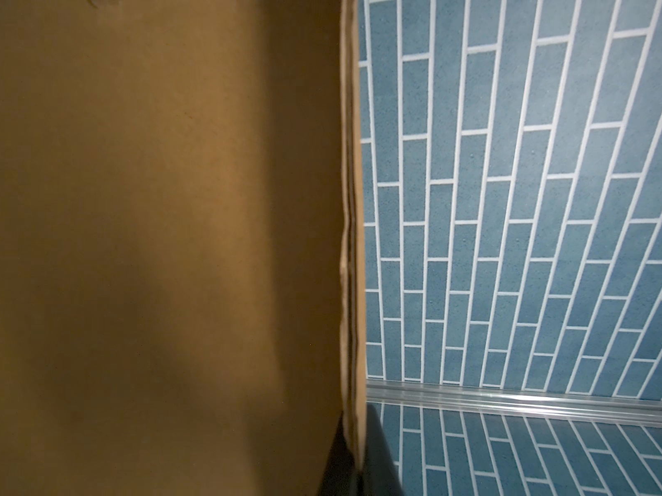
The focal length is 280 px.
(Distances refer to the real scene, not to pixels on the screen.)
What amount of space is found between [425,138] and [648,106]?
0.273 meters

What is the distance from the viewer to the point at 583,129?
0.352 meters

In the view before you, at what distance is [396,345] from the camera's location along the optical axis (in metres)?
0.573

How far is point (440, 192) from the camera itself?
0.431m

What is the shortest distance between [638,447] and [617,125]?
53.6 centimetres

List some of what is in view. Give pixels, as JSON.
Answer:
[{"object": "paper box", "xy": [145, 215]}]

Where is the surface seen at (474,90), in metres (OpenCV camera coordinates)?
(0.195, -0.199, 0.369)

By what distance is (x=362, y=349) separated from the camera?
0.244 ft

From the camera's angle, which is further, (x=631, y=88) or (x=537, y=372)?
(x=537, y=372)

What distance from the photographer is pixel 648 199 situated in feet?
1.183

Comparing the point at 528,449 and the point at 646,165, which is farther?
the point at 528,449

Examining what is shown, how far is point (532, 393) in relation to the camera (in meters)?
0.537

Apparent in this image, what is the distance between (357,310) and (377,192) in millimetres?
402

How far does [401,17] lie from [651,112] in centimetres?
33.7

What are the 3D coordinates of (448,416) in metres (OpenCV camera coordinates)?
(0.249, 0.332, 0.556)

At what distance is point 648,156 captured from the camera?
343 mm

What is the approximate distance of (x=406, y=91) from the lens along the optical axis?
0.392 m

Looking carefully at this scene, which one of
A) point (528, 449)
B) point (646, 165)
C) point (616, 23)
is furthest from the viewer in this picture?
point (528, 449)
